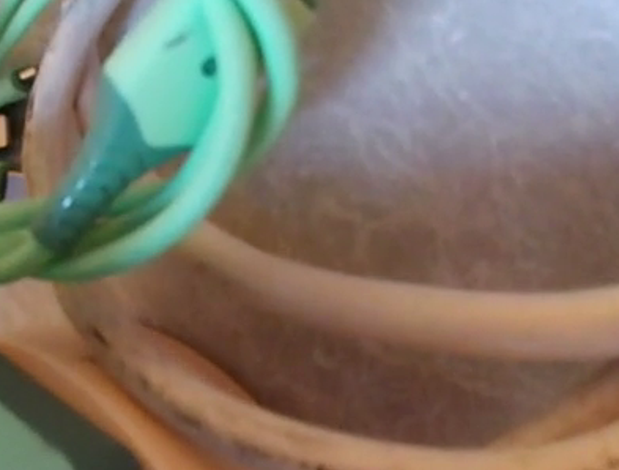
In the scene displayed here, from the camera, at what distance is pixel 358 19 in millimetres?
93

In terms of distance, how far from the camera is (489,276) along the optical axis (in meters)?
0.087

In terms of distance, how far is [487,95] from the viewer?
86 mm

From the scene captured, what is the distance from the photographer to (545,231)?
0.276ft

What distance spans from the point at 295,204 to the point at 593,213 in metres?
0.043

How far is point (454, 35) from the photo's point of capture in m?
0.087

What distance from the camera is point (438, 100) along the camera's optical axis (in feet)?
0.292

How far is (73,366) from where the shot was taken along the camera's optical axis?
0.088 m

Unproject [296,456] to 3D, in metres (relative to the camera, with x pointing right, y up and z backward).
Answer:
(-0.001, -0.025, -0.074)

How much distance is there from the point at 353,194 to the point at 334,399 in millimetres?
30

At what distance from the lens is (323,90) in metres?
0.096

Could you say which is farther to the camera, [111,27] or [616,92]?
[111,27]

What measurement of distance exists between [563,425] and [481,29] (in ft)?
0.170

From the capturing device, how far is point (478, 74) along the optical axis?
86 mm

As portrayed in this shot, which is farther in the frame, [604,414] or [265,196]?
[265,196]

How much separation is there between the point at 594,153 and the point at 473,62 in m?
0.020

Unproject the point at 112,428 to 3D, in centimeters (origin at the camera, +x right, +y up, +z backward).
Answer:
(-2.5, -2.5, -8.2)

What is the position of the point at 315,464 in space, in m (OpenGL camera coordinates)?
(0.001, -0.026, -0.073)

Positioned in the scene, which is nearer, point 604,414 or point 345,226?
point 604,414
